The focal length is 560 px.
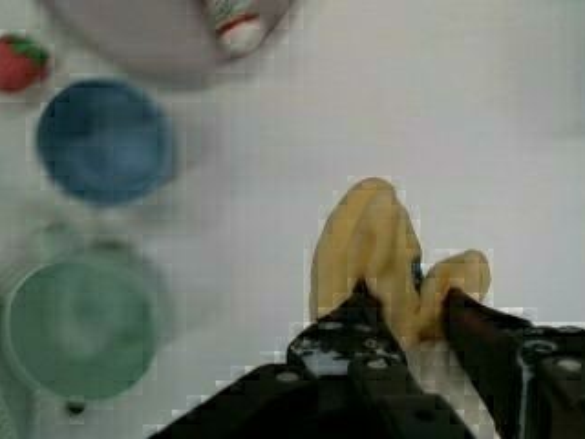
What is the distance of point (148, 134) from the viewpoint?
20.24 inches

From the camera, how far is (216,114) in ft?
1.742

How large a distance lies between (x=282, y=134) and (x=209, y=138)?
0.069m

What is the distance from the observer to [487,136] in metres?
0.516

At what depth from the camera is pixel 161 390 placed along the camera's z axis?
52.0 centimetres

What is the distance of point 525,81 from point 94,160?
403mm

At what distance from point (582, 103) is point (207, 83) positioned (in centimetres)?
34.8

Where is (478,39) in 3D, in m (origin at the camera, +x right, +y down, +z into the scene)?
(0.174, -0.169, 0.523)

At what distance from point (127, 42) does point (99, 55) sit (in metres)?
0.029

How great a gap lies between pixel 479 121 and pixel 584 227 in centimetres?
13.4

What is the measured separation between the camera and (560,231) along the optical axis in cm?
50.5

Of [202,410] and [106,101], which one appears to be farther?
[106,101]

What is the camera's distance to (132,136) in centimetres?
51.7

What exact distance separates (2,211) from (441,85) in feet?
1.398

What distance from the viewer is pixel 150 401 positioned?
1.703 feet

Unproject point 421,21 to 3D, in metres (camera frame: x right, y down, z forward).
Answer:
(0.121, -0.187, 0.525)

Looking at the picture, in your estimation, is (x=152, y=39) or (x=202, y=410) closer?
(x=202, y=410)

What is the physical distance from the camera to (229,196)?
53.0 centimetres

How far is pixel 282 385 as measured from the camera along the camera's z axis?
10.3cm

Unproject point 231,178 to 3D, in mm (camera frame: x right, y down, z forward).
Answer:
(-58, -39, 530)
